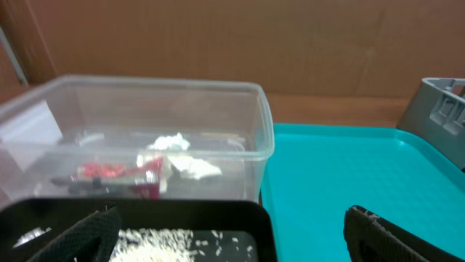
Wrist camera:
Question: What's the horizontal offset of the large teal tray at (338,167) from the tool tip in this view?
(1) left by 0.163 meters
(2) right by 0.163 meters
Answer: 2

Question: how far away is the large teal tray from the camera in this shot
(1) 0.168 meters
(2) 0.366 meters
Answer: 2

